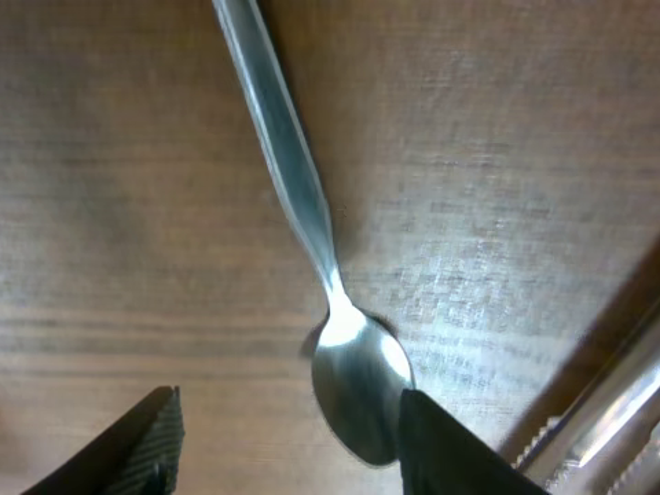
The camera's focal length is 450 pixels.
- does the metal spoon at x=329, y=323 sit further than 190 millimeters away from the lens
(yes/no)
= No.
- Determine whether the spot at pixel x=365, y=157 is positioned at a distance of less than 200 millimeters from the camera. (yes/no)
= Yes.
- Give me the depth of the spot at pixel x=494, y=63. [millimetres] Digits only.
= 92
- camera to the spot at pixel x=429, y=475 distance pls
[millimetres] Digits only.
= 77
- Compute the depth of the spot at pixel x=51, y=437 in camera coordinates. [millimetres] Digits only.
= 144
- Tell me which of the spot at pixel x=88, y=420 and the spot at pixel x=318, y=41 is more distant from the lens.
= spot at pixel x=88, y=420
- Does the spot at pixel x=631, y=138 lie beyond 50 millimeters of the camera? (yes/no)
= Yes.
